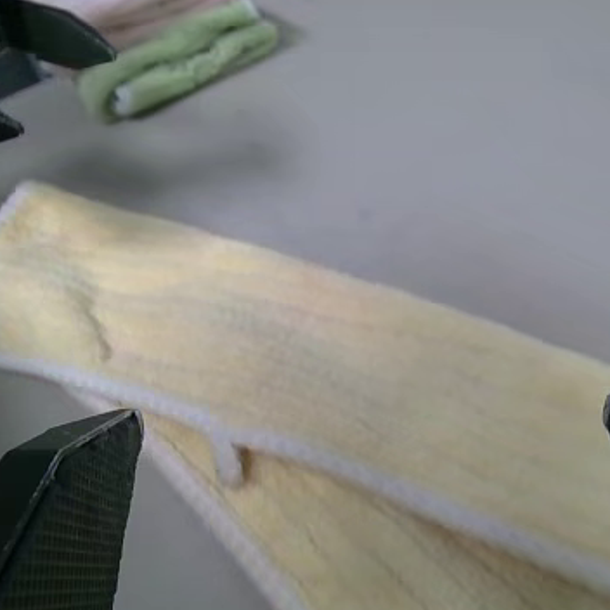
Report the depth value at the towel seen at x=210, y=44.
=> 0.526 m or so.
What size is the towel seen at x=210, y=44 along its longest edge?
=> Somewhere around 0.160 m.
